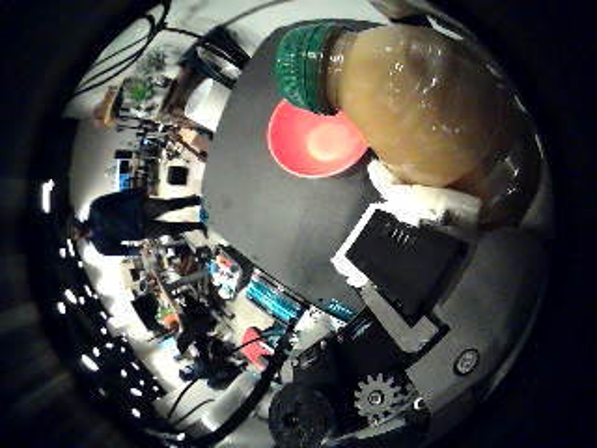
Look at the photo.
Roughly how far is the red bowl @ 312,144 from the dark grey table @ 271,224 in the actual scene in centimeters? Round it.
Straight-line distance, the red bowl @ 312,144 to the dark grey table @ 271,224: 22 cm.
Roughly how far is the surface at 318,150 from the surface at 312,224 in the actual scene in centimeters? Round it.
Straight-line distance, the surface at 318,150 to the surface at 312,224: 16 cm.
Roughly how far is the surface at 346,223 from the surface at 305,215 in the actual scene in centimeters? Round it.
Straight-line distance, the surface at 346,223 to the surface at 305,215: 9 cm.
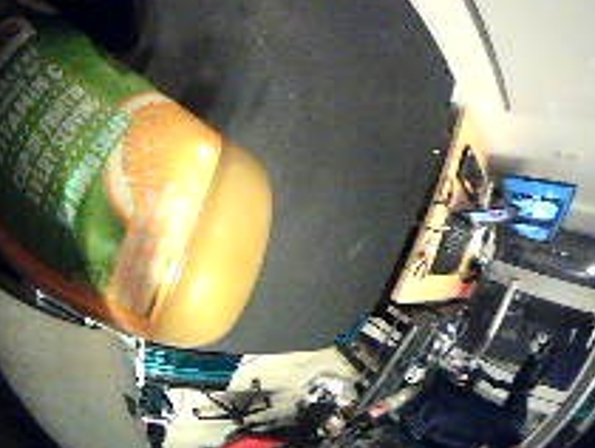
Roughly how far is the surface at 451,83 from the surface at 213,46 in the actual scene in centimeters? Round it.
Straight-line distance, the surface at 451,83 to the surface at 213,46: 68 cm.
Roughly how far is the surface at 378,197 from the surface at 361,75 in the actual scene in centimeters? Round it.
Straight-line distance, the surface at 378,197 to the surface at 361,75: 25 cm.
Roughly how far is the surface at 415,168 from the surface at 202,80 in the actual scene in centimeters? Round it.
Straight-line distance, the surface at 415,168 to the surface at 202,80: 48 cm.
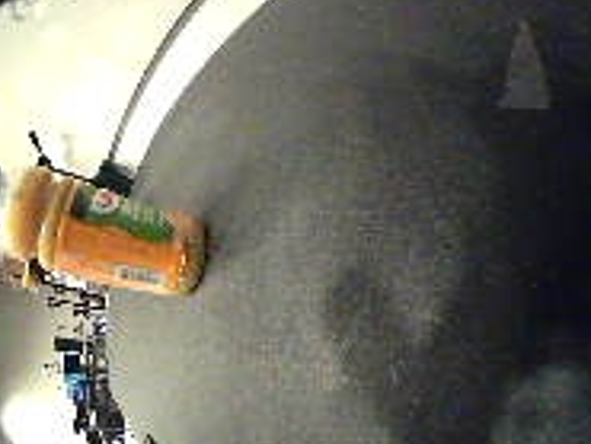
Roughly how far is the dark grey bench @ 442,305 from the surface at 183,87 in the actual scene in centimeters? Round it.
Straight-line distance, the dark grey bench @ 442,305 to the surface at 183,87: 95 cm.
Roughly how far is the surface at 362,39 from the surface at 225,314 in the actual scene in centimeters? Round it.
Straight-line distance, the surface at 362,39 to the surface at 225,314: 22 cm.
Roughly how far is the surface at 183,148 from the surface at 253,122 in the actual scene in centimeters? Round it.
Straight-line distance, the surface at 183,148 to the surface at 253,122: 22 cm.
